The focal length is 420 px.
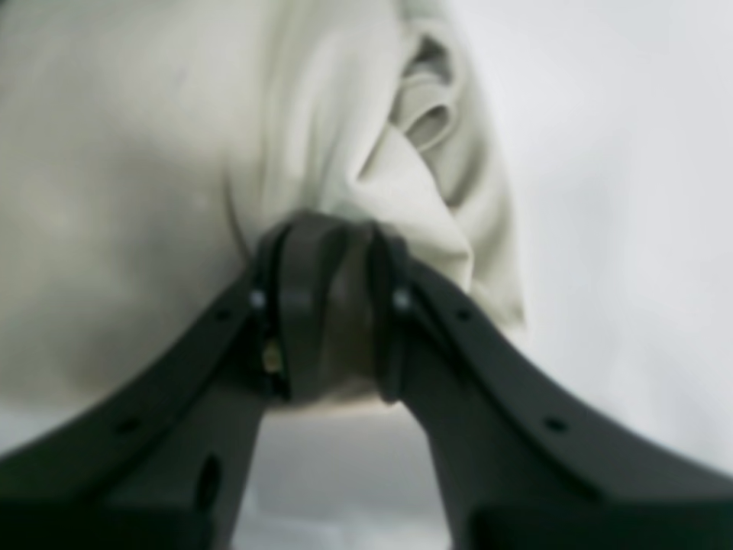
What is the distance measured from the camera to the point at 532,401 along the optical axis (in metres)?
0.062

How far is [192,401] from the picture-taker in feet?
0.200

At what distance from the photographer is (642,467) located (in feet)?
0.168

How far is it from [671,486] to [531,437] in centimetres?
1.5

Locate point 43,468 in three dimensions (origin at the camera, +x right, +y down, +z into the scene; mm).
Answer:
(-38, 23, 47)

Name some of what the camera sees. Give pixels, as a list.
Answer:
- T-shirt (45, 191)

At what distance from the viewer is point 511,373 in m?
0.068

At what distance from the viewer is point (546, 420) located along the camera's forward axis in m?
0.059

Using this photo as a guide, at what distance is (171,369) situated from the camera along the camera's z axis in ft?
0.220

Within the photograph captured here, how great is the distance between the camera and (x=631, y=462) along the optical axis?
5.2 centimetres

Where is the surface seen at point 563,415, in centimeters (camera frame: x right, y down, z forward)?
(2.7, 2.0, 6.0)

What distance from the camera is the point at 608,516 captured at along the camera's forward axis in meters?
0.041
